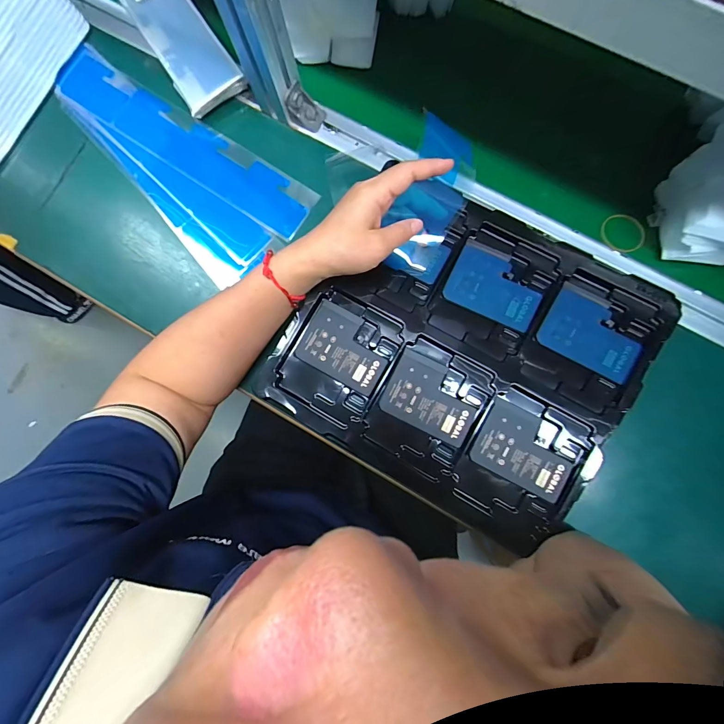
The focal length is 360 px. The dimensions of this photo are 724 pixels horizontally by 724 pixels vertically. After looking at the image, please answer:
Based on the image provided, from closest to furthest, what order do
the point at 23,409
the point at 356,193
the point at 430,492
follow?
the point at 356,193, the point at 430,492, the point at 23,409

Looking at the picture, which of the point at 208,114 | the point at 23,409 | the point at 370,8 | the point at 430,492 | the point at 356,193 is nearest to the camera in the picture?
the point at 356,193

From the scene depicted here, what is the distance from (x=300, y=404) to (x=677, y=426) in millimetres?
409

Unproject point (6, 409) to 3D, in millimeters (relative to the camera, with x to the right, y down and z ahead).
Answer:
(-1183, 158, 1183)

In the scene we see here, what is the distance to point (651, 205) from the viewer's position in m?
0.390

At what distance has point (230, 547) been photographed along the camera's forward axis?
0.246 m

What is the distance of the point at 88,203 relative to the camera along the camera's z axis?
0.438 meters

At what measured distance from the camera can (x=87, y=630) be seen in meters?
0.149

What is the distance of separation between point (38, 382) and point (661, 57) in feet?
5.323

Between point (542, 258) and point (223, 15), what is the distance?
0.373 metres

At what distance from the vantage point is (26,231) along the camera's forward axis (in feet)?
1.429

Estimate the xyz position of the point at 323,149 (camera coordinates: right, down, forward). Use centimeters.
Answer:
(-4.6, -25.4, 42.5)

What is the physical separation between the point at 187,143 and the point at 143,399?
32.8cm

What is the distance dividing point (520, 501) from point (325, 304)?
10.60 inches

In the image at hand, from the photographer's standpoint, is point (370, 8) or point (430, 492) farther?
point (370, 8)

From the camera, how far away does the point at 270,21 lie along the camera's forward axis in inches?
13.01

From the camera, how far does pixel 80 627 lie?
0.148 m

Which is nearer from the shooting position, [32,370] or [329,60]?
[329,60]

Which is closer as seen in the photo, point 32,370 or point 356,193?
point 356,193

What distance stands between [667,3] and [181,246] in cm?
45.2

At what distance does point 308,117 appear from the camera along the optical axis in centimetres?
42.2

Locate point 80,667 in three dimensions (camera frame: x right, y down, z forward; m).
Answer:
(-0.112, 0.122, 0.142)

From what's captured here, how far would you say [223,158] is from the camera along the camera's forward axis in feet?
1.424
